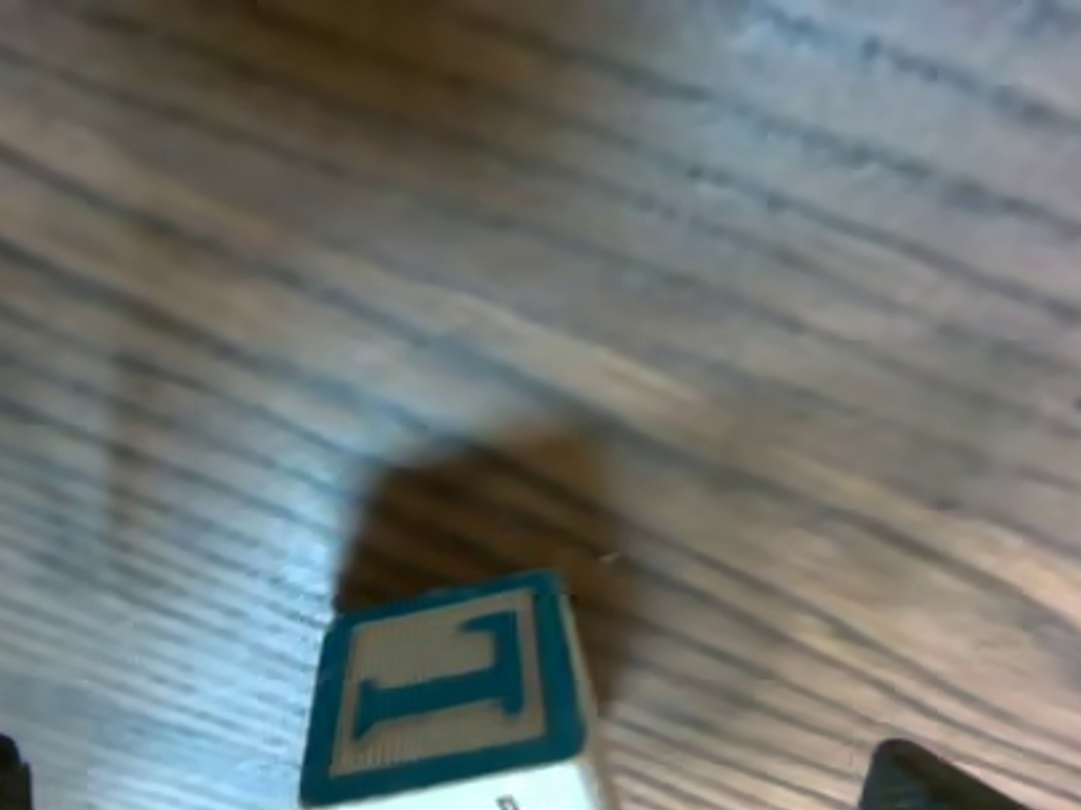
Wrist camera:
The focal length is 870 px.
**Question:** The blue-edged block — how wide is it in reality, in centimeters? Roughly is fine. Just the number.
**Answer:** 3

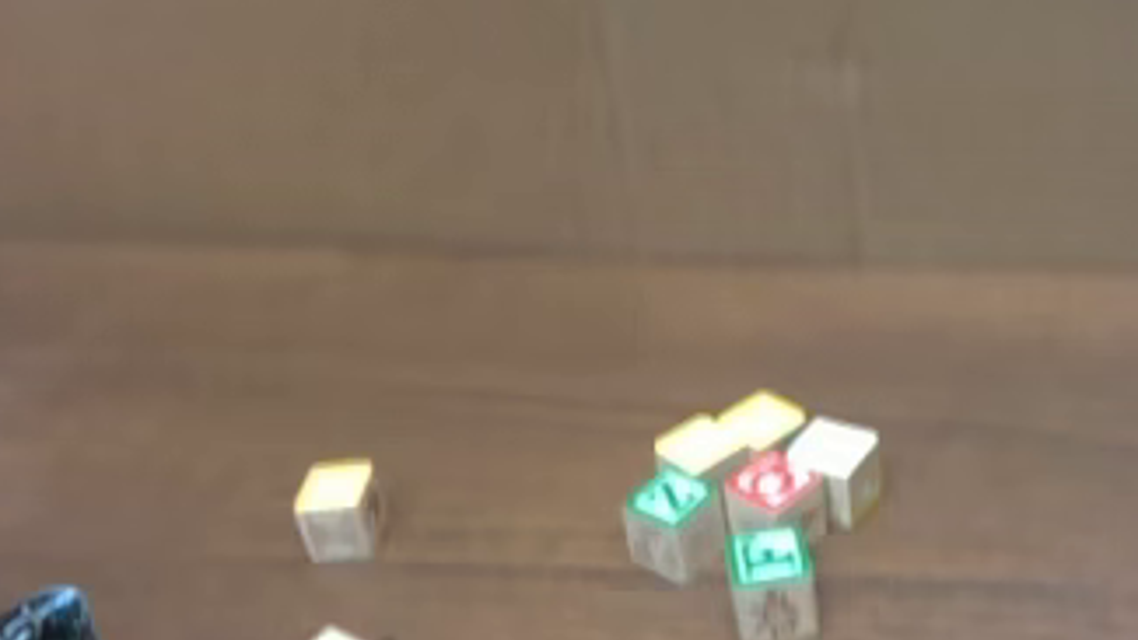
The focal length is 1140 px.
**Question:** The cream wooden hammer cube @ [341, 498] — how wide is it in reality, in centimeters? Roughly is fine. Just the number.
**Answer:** 4

